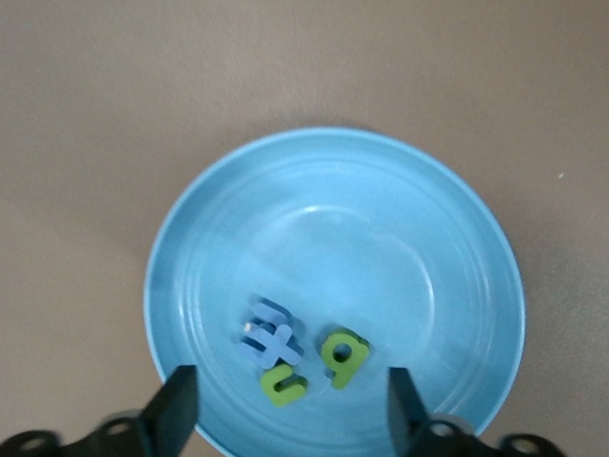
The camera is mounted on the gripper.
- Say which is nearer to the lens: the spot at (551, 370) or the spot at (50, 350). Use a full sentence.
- Between the spot at (50, 350) and the spot at (551, 370), the nearer to the camera turns out to be the spot at (551, 370).
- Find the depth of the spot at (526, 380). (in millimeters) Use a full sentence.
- Measured from the camera, the spot at (526, 380) is 229 millimetres away.
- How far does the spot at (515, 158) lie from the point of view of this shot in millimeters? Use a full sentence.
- The estimated depth of the spot at (515, 158) from the camera is 214 millimetres.
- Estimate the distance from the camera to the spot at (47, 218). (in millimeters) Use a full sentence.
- Along the camera's viewing axis, the spot at (47, 218) is 259 millimetres out.
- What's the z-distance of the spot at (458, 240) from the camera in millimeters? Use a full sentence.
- Looking through the camera, the spot at (458, 240) is about 211 millimetres away.
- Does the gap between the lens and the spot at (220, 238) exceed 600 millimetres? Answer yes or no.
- no
